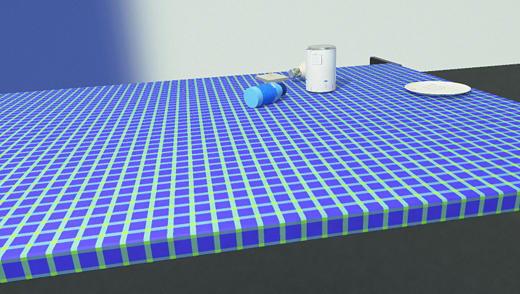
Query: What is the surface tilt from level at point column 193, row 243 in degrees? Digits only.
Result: 90
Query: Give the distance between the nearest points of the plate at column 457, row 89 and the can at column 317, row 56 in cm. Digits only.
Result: 16.2
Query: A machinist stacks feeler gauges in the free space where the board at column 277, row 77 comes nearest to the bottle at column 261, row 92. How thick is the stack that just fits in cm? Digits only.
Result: 18.1
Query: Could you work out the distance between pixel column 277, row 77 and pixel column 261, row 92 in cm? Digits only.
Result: 30.4
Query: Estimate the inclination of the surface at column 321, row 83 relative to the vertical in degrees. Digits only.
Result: 0
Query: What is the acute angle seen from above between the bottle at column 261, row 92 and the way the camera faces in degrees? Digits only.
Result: 45
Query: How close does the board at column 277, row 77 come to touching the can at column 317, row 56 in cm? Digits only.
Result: 13.4
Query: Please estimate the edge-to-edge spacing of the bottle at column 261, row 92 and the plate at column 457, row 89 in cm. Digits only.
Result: 28.1
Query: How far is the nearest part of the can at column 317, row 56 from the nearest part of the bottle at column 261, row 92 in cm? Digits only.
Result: 7.9
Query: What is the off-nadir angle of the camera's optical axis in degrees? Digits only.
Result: 70
